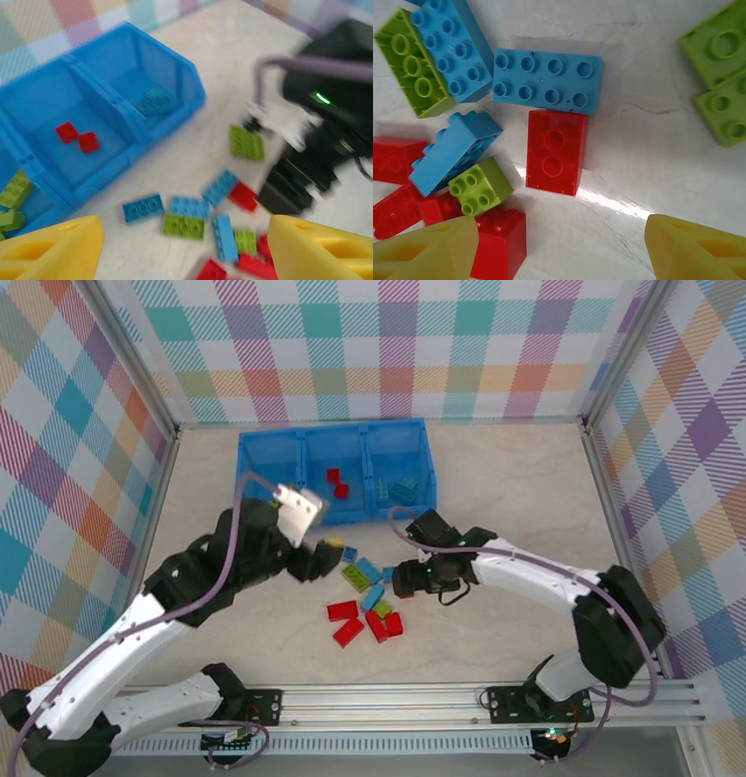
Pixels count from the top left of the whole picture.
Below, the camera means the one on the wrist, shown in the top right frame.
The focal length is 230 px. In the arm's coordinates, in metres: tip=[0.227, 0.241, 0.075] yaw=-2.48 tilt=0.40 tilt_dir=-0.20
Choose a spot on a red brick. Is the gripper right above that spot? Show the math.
Red brick: at (555, 152)
Spot straight below the gripper: (580, 188)
Gap right in the image ≈ -0.015 m
Gap up in the image ≈ 0.022 m
Image right, in the arm's axes = (cos(yaw), sin(yaw)) = (cos(-2.48), sin(-2.48)) = (-0.789, -0.614)
Image up, in the arm's axes = (-sin(yaw), cos(yaw)) = (0.614, -0.789)
Move = gap right × image right + gap up × image up = -0.015 × (-0.789, -0.614) + 0.022 × (0.614, -0.789) = (0.025, -0.008) m
Target = tip + move = (0.227, 0.241) + (0.025, -0.008) = (0.252, 0.233) m
Distance to move = √(0.025² + (-0.008)²) = 0.026 m
Lined up (within 0.02 m)? 0.026 ≥ 0.02, so no
